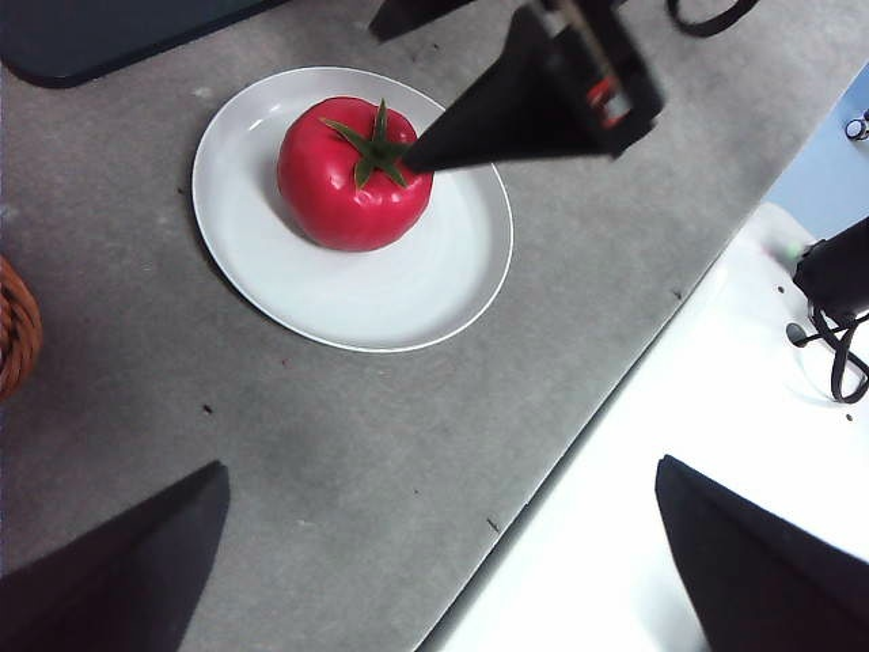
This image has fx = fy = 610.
| the white plate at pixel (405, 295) left/right of gripper | left |
| gripper lateral delta to the tomato | 48 mm to the left |
| Tool tip up/down in camera frame to the tomato | up |
| axial distance tip to the white plate | 238 mm |
